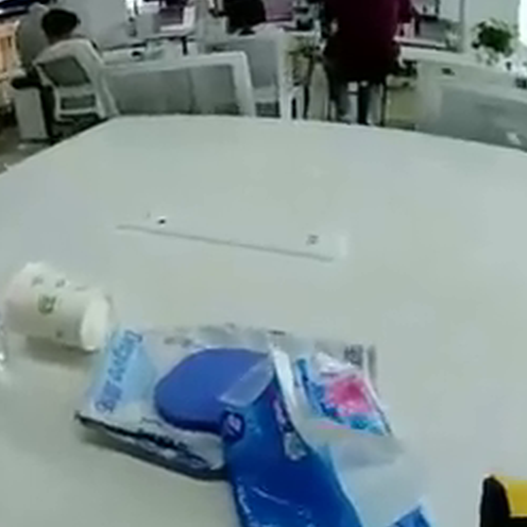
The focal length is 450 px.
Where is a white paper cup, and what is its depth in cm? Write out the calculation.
Pixel: (56, 309)
Opposite edges: (49, 339), (69, 278)
Size in the image = √((69 - 49)² + (339 - 278)²) = 64 px
True size ≈ 5.7 cm
Depth = focal length · true size / size in the image = 450 · 5.7 / 64 = 40.1 cm
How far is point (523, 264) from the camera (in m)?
0.47
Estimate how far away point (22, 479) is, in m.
0.29
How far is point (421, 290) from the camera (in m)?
0.44
